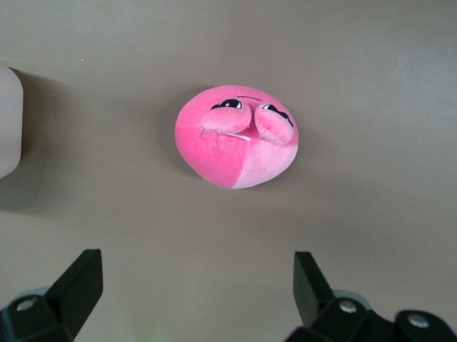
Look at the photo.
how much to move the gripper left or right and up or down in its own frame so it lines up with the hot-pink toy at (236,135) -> Right: 3.0 centimetres, up: 3.8 centimetres.
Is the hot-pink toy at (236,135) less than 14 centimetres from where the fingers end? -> Nope.
